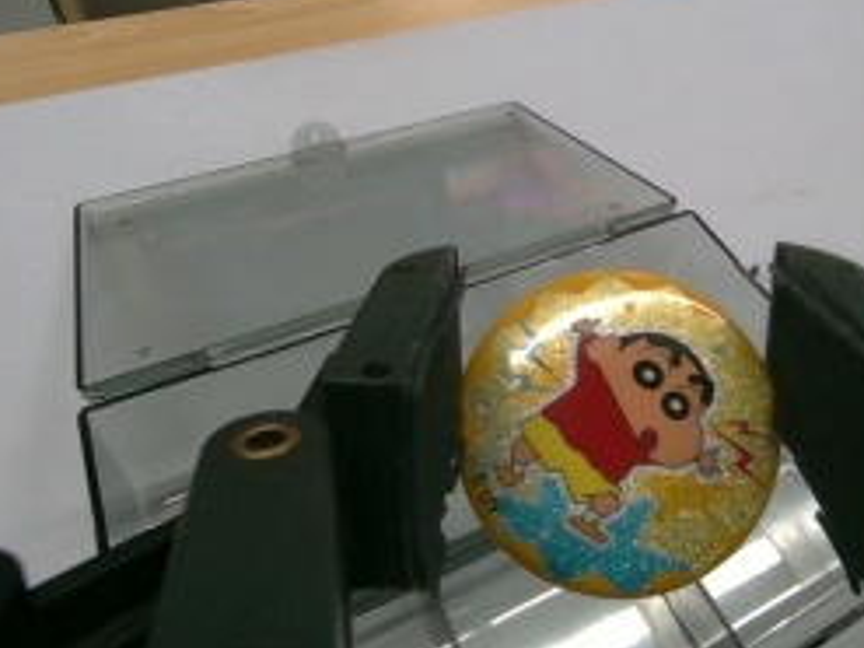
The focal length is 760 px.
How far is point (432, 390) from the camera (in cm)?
7.5
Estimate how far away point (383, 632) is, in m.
0.190
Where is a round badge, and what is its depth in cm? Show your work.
Position in the image: (624, 450)
Edge pixels: (620, 271), (620, 597)
Span in the image = 597 - 271 = 326 px
True span ≈ 3.8 cm
Depth = focal length · true span / span in the image = 760 · 3.8 / 326 = 8.9 cm
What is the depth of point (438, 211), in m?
0.297
